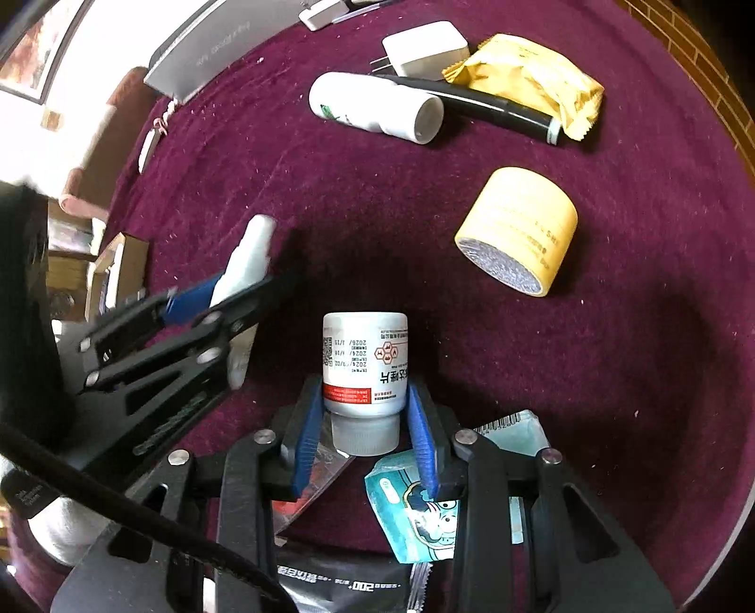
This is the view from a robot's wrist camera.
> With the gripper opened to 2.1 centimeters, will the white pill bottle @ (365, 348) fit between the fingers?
nope
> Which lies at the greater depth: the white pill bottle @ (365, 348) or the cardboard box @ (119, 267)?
cardboard box
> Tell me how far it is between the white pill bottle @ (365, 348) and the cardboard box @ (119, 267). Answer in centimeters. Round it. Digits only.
33
